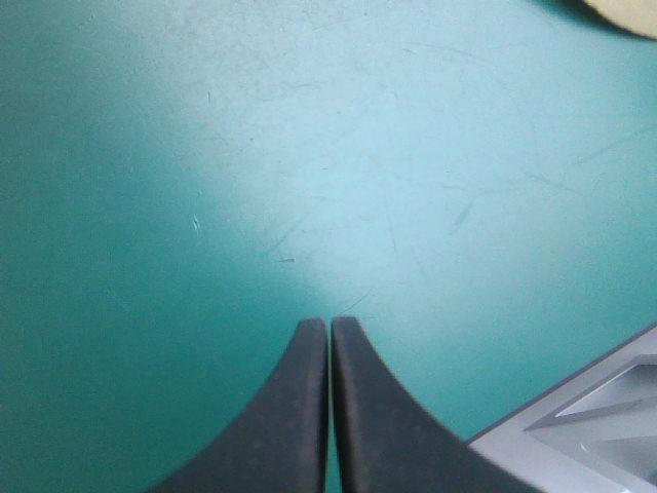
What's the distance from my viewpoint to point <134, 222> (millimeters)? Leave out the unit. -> 267
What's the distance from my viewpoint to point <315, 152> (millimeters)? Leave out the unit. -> 279
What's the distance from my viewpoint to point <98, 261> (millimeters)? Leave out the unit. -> 263
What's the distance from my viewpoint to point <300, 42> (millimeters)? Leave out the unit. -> 285
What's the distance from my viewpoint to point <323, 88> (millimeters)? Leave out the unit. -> 283
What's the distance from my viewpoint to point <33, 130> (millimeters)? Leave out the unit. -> 268
